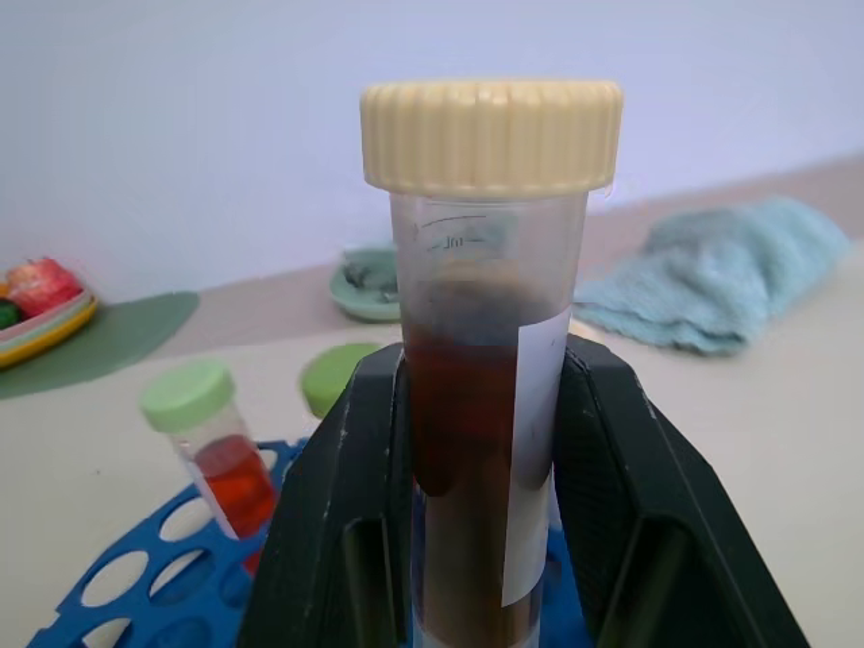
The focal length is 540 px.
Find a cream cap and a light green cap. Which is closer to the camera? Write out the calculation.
Cream cap: at (527, 138), depth ≈ 6.0 cm
Light green cap: at (196, 390), depth ≈ 19.9 cm
Compare the depths: 6.0 < 19.9
Closer to the camera: cream cap
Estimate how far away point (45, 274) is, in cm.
65.4
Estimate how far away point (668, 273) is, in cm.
40.5
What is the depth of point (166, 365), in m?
0.51
